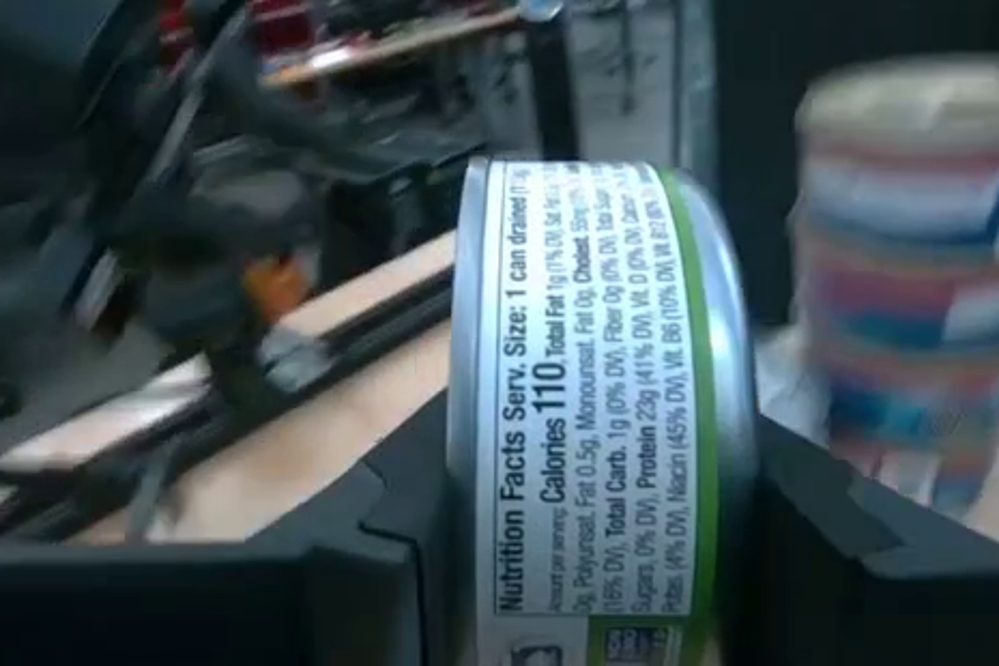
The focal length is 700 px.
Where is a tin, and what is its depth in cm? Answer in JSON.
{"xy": [598, 420], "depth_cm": 7.2}
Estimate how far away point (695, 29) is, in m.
1.44
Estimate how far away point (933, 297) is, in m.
0.23
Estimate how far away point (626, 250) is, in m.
0.08
